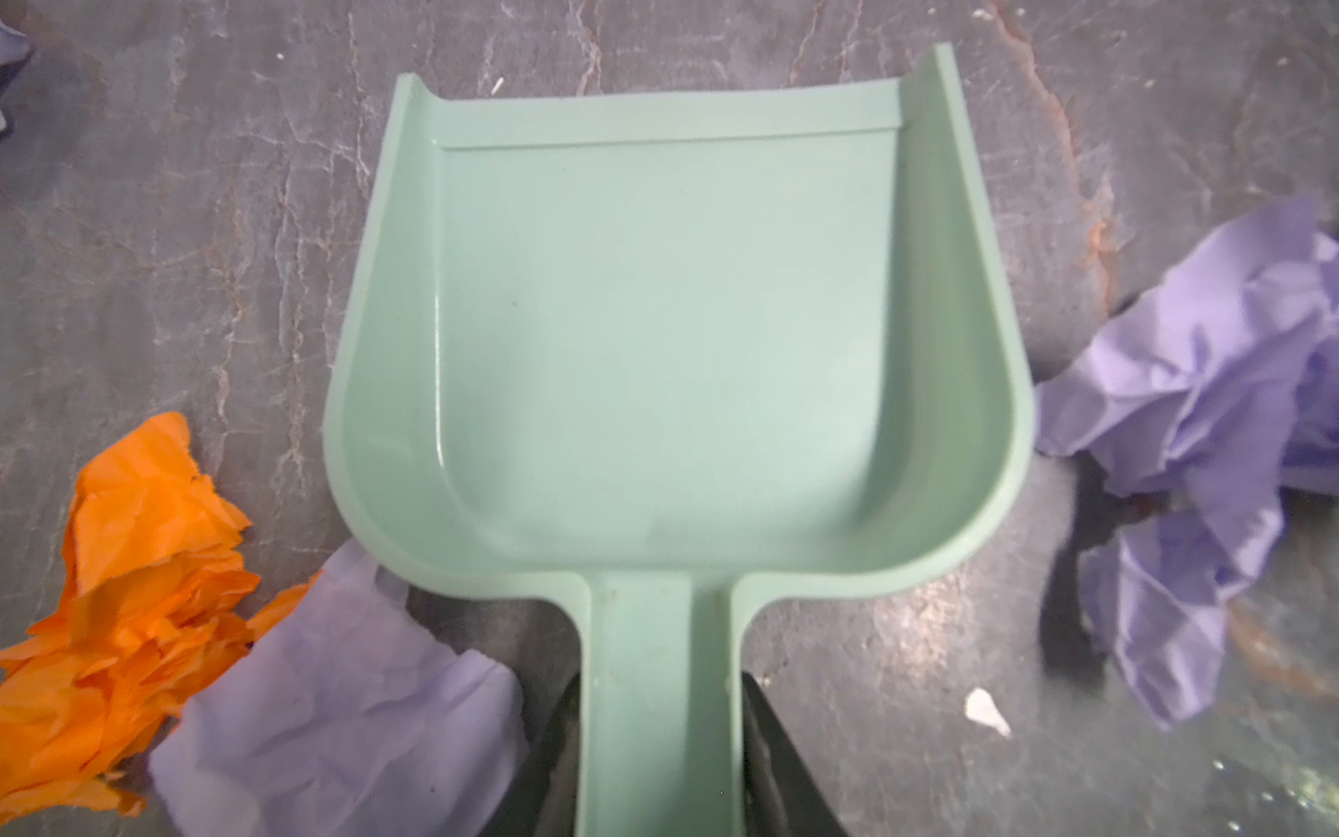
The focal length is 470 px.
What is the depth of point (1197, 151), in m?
0.122
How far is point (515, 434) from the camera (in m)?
0.120
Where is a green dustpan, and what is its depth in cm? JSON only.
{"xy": [667, 325], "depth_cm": 12.2}
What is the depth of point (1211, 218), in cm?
11.9
